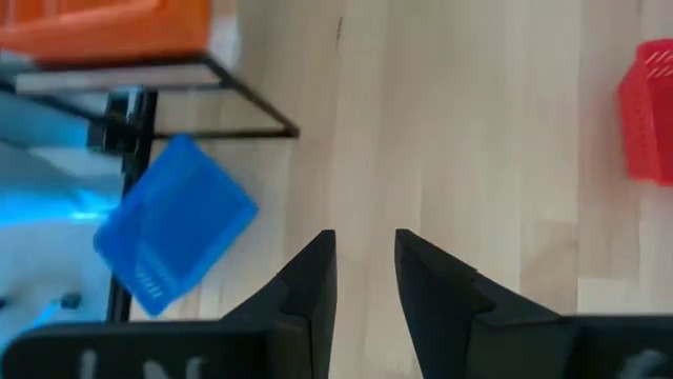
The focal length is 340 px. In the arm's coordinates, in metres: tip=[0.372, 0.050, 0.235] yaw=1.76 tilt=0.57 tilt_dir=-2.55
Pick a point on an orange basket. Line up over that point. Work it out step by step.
Orange basket: at (78, 32)
Going straight down, the gripper lands at: (405, 244)
Offset right in the image ≈ -0.180 m
Offset up in the image ≈ 0.126 m
Image right, in the arm's axes = (cos(yaw), sin(yaw)) = (cos(1.76), sin(1.76)) = (-0.188, 0.982)
Image up, in the arm's axes = (-sin(yaw), cos(yaw)) = (-0.982, -0.188)
Move = offset right · image right + offset up · image up = -0.180 · (-0.188, 0.982) + 0.126 · (-0.982, -0.188) = (-0.090, -0.200) m
Goal = tip + move = (0.372, 0.050) + (-0.090, -0.200) = (0.282, -0.150) m
Distance to move = √((-0.090)² + (-0.200)²) = 0.219 m
Already lined up (within 0.02 m)? 0.219 ≥ 0.02, so no
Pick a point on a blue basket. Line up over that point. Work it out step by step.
Blue basket: at (185, 212)
Going straight down, the gripper lands at: (405, 244)
Offset right in the image ≈ -0.217 m
Offset up in the image ≈ 0.031 m
Image right, in the arm's axes = (cos(yaw), sin(yaw)) = (cos(1.76), sin(1.76)) = (-0.188, 0.982)
Image up, in the arm's axes = (-sin(yaw), cos(yaw)) = (-0.982, -0.188)
Move = offset right · image right + offset up · image up = -0.217 · (-0.188, 0.982) + 0.031 · (-0.982, -0.188) = (0.010, -0.219) m
Goal = tip + move = (0.372, 0.050) + (0.010, -0.219) = (0.382, -0.169) m
Distance to move = √(0.010² + (-0.219)²) = 0.219 m
Already lined up (within 0.02 m)? 0.219 ≥ 0.02, so no
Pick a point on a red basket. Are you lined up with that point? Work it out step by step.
Red basket: at (646, 87)
Going straight down, the gripper lands at: (405, 244)
Offset right in the image ≈ 0.196 m
Offset up in the image ≈ 0.122 m
Image right, in the arm's axes = (cos(yaw), sin(yaw)) = (cos(1.76), sin(1.76)) = (-0.188, 0.982)
Image up, in the arm's axes = (-sin(yaw), cos(yaw)) = (-0.982, -0.188)
Move = offset right · image right + offset up · image up = 0.196 · (-0.188, 0.982) + 0.122 · (-0.982, -0.188) = (-0.157, 0.170) m
Goal = tip + move = (0.372, 0.050) + (-0.157, 0.170) = (0.215, 0.220) m
Distance to move = √((-0.157)² + 0.170²) = 0.231 m
Lined up (within 0.02 m)? 0.231 ≥ 0.02, so no
